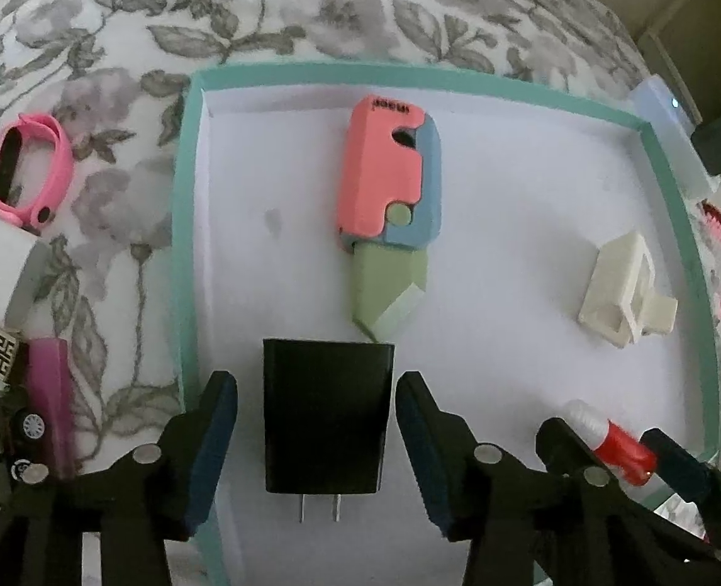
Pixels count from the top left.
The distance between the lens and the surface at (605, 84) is 244 mm.
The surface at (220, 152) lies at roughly 156 mm from the camera.
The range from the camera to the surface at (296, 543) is 127 mm.
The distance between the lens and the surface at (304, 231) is 156 mm.
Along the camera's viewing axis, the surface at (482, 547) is 56 mm out.
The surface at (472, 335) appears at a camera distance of 161 mm.
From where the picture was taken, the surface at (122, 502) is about 58 mm away.
